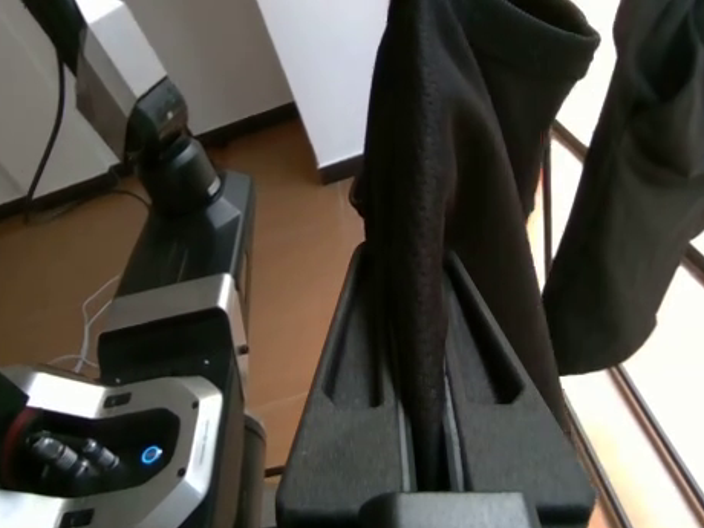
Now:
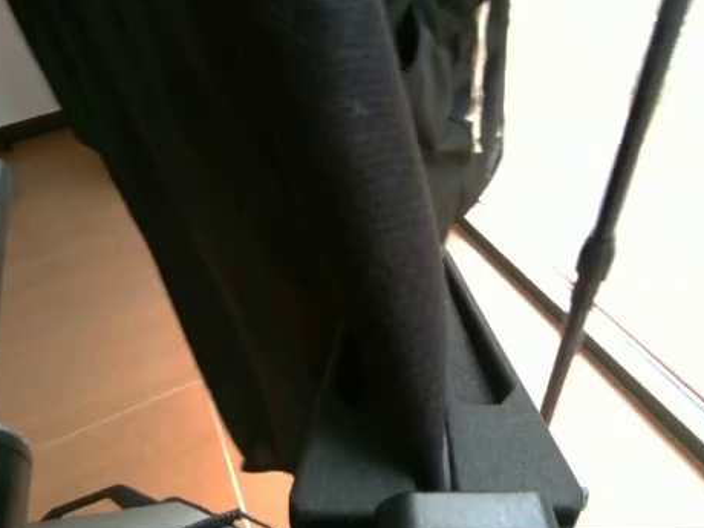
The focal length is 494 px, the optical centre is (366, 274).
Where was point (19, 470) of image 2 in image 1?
[258, 450]
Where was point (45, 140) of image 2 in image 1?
[253, 138]
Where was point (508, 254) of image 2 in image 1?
out of view
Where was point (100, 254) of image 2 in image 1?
[296, 244]
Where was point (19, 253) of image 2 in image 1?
hidden
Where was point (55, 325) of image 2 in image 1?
[258, 305]
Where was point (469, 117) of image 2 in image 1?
out of view
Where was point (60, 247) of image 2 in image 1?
[264, 235]
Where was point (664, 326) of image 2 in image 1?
out of view
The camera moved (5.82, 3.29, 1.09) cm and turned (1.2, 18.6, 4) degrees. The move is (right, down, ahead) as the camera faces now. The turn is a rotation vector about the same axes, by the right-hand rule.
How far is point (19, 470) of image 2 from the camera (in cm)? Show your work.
In image 1: (258, 450)
Lens distortion: too large to triangulate
Estimated depth ≈ 43.6 cm
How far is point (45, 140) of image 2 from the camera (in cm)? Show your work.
In image 1: (253, 138)
Lens distortion: small
Without the rotation = (253, 138) rotated by (-1.2, -18.6, -4) degrees = (54, 146)
Shift in x = 54 - 45 = 9 px, too small to triangulate
Estimated depth ≈ 234.0 cm
